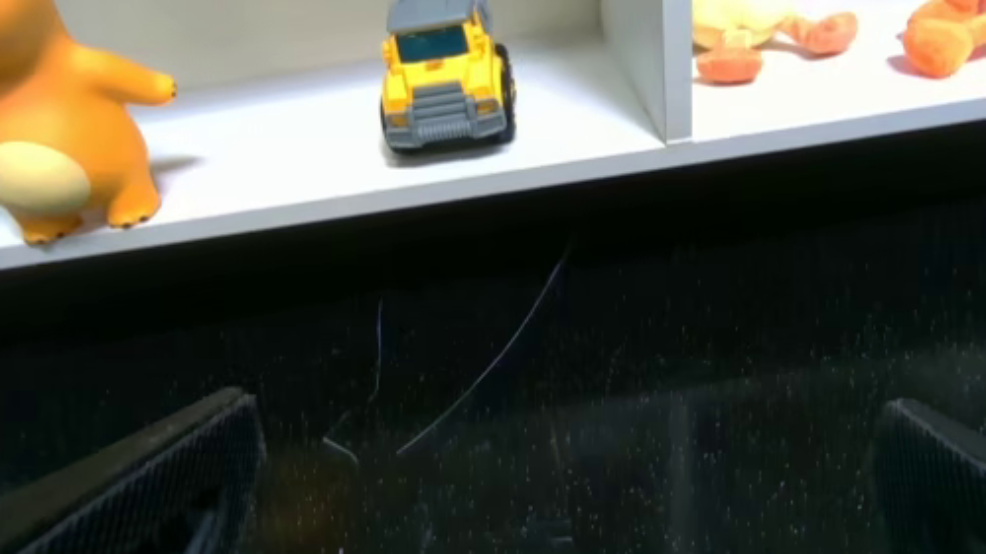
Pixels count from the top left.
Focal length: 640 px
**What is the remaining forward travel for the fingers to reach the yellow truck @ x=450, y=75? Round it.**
22 centimeters

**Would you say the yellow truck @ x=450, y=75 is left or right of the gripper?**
left

